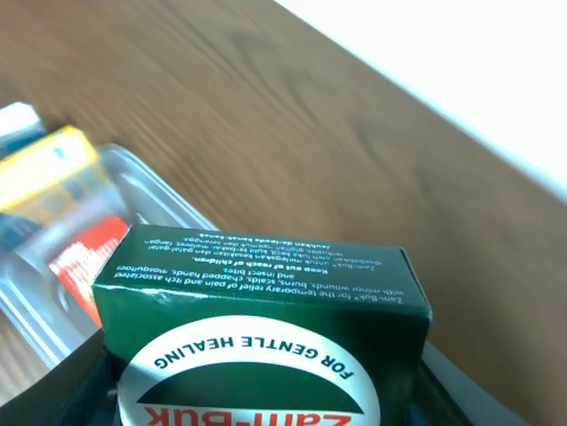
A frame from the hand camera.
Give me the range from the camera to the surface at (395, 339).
The distance between the lens and the surface at (395, 339) is 68 mm.
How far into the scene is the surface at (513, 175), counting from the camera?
Seen from the camera, the surface at (513, 175) lies at a depth of 469 mm.
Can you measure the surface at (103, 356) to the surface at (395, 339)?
In the real scene, the surface at (103, 356) and the surface at (395, 339) are separated by 53 mm, point to point.
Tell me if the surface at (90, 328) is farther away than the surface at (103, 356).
Yes
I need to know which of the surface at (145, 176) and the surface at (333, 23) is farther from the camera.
When the surface at (145, 176) and the surface at (333, 23) are compared by camera distance, the farther is the surface at (333, 23).
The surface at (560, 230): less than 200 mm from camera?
No
